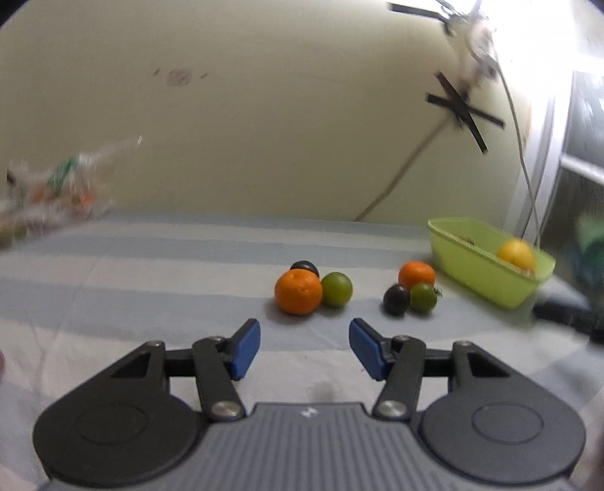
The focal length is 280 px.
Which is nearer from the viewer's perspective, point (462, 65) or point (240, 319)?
point (240, 319)

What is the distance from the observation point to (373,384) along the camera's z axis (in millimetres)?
171

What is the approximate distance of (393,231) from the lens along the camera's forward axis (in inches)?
18.90

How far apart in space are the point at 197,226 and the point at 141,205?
130 mm

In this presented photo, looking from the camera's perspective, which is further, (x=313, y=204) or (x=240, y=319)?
(x=313, y=204)

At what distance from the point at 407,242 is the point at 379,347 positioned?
35.5cm

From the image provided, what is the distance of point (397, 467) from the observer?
0.130ft

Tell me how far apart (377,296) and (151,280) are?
21.7 centimetres

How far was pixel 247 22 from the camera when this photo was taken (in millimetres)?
303

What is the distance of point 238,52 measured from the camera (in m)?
0.326

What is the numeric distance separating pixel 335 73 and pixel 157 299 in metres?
0.404

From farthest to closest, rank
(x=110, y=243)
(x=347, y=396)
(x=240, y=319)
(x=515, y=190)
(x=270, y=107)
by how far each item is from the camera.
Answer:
1. (x=515, y=190)
2. (x=270, y=107)
3. (x=110, y=243)
4. (x=240, y=319)
5. (x=347, y=396)

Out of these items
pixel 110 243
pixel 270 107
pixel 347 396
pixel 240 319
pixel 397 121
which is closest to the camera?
pixel 347 396

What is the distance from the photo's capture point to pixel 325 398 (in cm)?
15.8

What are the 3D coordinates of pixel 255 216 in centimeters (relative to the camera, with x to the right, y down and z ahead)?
(-8.6, -6.9, 44.6)

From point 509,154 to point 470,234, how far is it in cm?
31.0

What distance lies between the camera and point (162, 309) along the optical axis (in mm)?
203

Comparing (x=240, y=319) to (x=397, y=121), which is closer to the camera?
(x=240, y=319)

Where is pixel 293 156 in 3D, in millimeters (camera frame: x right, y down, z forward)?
(-26, -165, 429)

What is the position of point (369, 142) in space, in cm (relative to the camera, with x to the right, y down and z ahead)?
(10.3, -20.0, 44.5)

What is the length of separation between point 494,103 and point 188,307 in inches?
26.52

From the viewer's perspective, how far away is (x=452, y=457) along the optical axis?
0.039 m

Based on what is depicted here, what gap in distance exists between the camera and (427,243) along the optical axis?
1.460 feet
